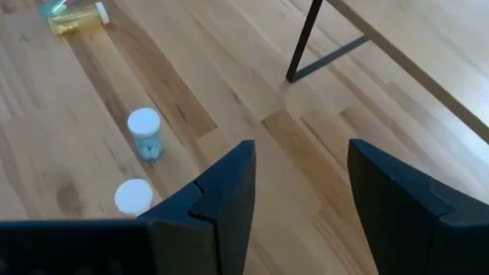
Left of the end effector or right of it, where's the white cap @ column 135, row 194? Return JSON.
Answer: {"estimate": "left"}
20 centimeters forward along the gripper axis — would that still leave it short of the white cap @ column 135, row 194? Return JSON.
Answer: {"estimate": false}
